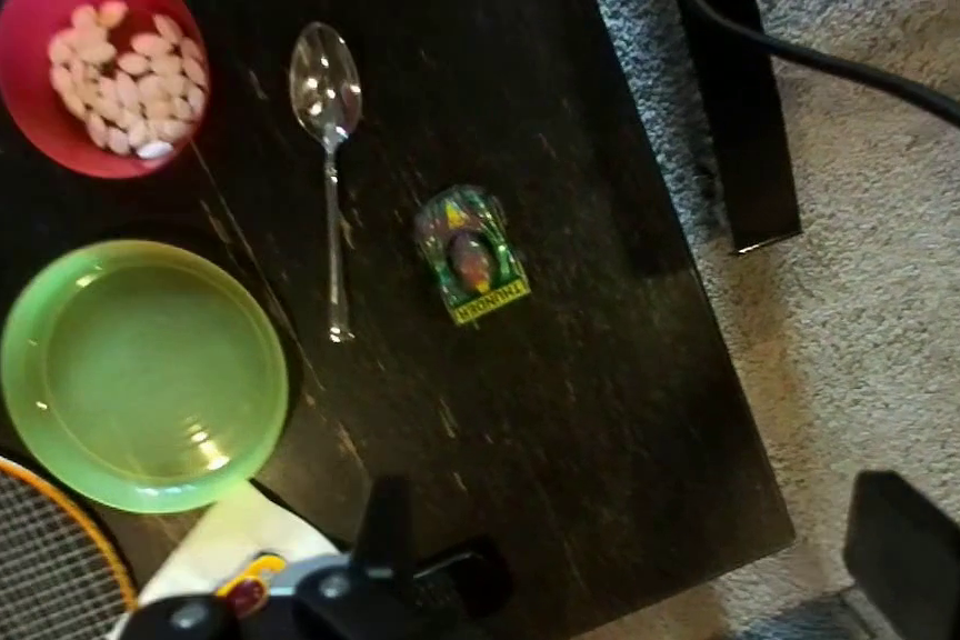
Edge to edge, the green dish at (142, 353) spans 18.9 cm.
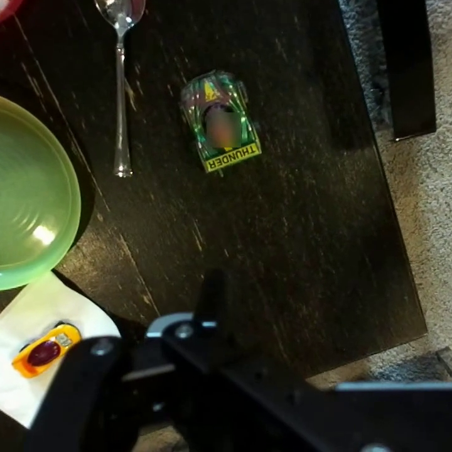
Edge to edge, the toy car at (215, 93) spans 5.0 cm.
